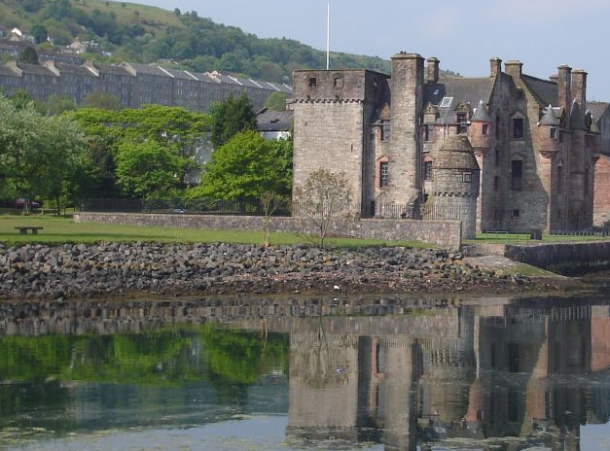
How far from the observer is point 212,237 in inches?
2133

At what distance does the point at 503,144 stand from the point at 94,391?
50081mm

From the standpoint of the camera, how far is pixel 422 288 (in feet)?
155

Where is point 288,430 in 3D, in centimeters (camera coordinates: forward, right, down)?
(2337, -30, 374)

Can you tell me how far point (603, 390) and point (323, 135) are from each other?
45.9 meters

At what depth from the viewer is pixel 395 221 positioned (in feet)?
189

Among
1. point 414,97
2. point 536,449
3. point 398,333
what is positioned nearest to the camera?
point 536,449

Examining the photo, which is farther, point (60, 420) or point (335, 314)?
point (335, 314)

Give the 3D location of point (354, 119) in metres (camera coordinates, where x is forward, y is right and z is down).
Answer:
(72.48, 2.81, -6.03)

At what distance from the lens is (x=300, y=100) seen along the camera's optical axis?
241 ft

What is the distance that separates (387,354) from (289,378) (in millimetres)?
4322

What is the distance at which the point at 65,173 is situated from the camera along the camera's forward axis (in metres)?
53.9

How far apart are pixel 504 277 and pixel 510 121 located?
25.4 metres

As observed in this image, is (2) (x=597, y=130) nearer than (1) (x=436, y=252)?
No

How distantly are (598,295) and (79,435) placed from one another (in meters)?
31.5

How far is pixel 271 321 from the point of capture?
38237mm

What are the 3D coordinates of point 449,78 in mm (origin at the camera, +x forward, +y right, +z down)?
(75115, 8495, -8639)

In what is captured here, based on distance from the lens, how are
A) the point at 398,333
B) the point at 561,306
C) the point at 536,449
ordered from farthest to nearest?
the point at 561,306
the point at 398,333
the point at 536,449

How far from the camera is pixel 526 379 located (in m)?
29.2

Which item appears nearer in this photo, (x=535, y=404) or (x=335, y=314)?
(x=535, y=404)

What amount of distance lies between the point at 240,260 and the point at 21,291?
368 inches

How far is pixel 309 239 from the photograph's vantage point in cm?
5397

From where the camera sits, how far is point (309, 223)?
57444mm
